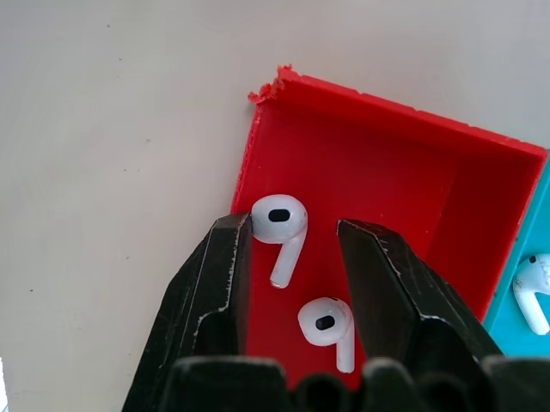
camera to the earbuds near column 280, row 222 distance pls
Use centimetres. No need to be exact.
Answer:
approx. 10 centimetres
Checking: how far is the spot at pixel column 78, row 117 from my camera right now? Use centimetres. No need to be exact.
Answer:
approx. 10 centimetres
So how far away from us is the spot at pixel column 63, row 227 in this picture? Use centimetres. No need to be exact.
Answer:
approx. 10 centimetres
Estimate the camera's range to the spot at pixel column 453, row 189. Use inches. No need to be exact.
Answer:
approx. 4 inches
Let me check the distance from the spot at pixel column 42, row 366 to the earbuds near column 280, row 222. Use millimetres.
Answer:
approx. 93 millimetres
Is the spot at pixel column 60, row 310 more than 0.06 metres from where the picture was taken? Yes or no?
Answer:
yes
